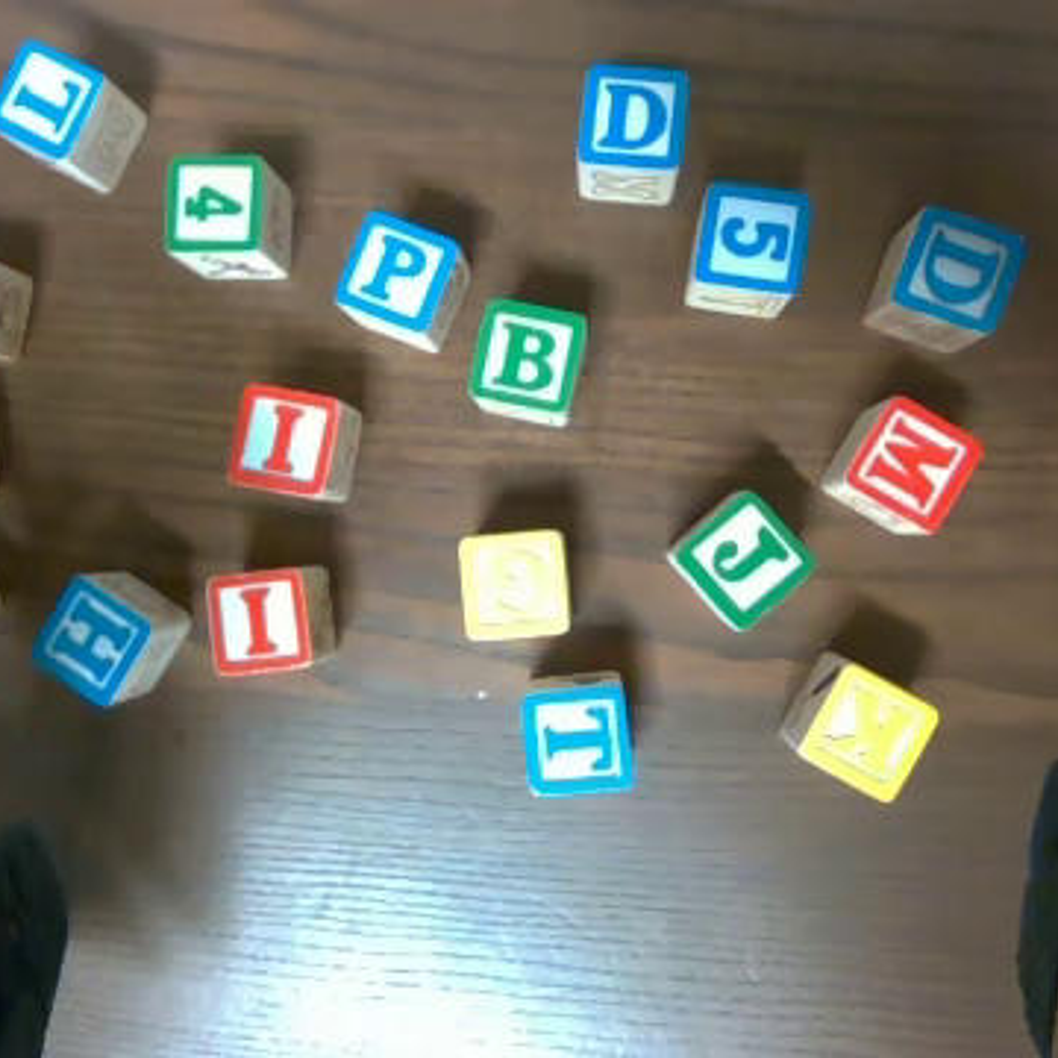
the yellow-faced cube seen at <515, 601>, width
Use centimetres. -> 3.0 centimetres
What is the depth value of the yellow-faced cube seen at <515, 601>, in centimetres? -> 27.9 centimetres
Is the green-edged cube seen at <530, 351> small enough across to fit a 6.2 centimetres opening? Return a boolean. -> True
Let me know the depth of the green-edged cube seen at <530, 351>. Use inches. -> 11.0 inches
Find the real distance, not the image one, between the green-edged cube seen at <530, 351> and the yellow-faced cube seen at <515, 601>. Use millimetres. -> 73 millimetres
